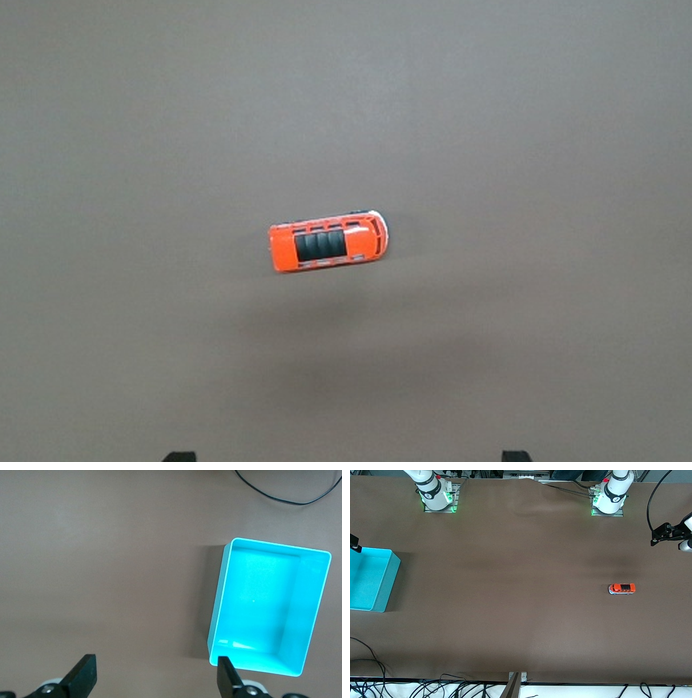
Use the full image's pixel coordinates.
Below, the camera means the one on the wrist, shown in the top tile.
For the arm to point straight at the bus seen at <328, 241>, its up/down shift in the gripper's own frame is 5.5 centimetres up.
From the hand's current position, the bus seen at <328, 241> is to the left.
